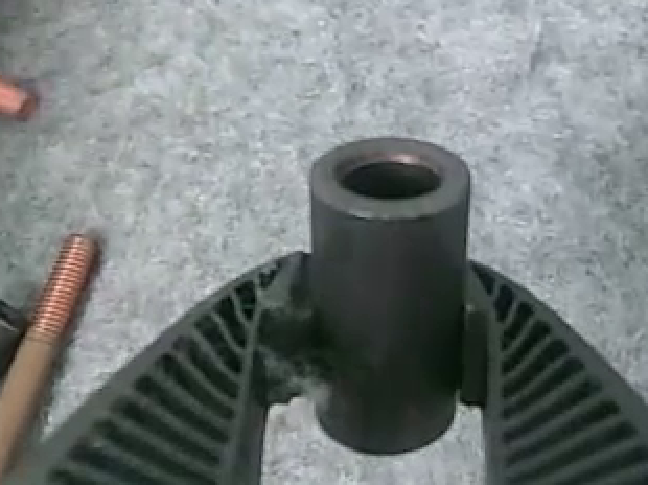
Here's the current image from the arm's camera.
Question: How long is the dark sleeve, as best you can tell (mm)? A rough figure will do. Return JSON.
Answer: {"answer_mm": 42}

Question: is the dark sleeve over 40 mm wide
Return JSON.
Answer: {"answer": false}

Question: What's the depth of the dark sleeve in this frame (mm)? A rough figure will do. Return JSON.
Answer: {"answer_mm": 109}

